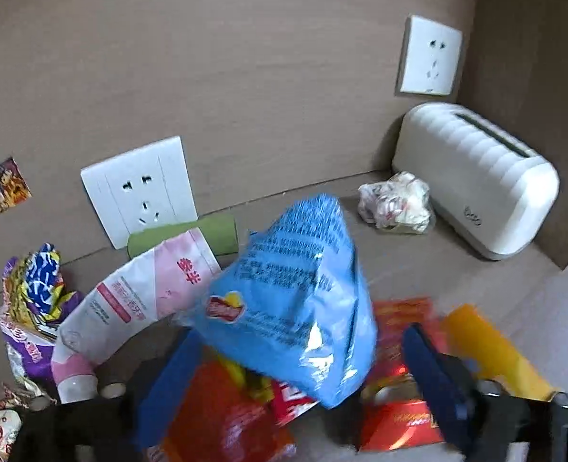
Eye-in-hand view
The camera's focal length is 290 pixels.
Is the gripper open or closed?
It is open.
Please report the distance between the lens and the crumpled white wrapper located at (x=397, y=203). Use cm. A rough figure will do. Just the number.
24
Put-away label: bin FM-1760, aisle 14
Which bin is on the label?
FM-1760
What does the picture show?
A dark gripper reaches over a cluttered counter with colourful packets, wrappers and a white appliance near wall sockets.
Which is closer: the point located at (x=497, y=361), the white toaster located at (x=478, y=189)?
point located at (x=497, y=361)
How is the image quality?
The scene is evenly lit, but the image looks soft and the gripper at the bottom is blurry.
